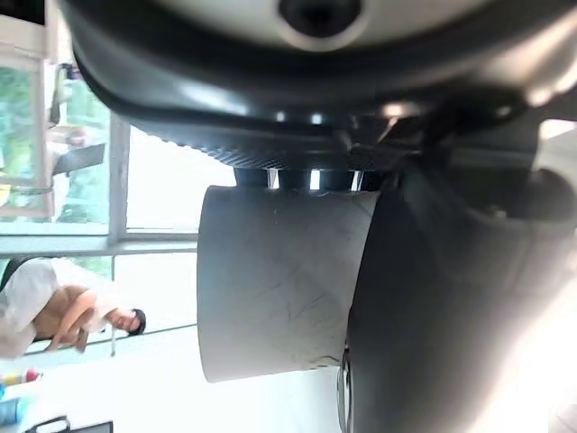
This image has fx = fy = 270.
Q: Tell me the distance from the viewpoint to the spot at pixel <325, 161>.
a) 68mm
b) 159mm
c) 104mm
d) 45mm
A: a
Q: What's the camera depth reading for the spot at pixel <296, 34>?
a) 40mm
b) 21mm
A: a
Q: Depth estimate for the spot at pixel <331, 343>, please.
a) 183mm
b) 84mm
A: b
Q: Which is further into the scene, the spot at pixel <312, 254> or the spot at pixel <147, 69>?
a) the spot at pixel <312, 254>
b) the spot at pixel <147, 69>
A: a
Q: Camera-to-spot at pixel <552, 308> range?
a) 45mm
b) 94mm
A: a
